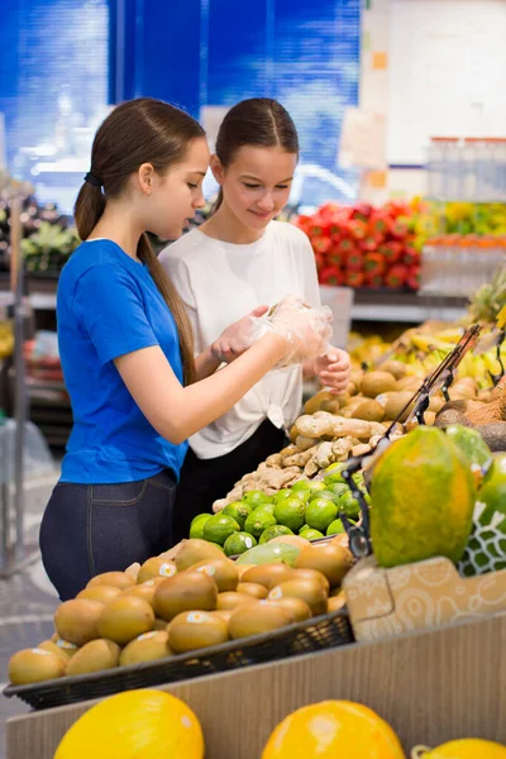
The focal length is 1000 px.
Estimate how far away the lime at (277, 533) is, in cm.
177.0
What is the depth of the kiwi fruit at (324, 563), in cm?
132.7
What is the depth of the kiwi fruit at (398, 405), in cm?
244.3
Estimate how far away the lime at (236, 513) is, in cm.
194.0
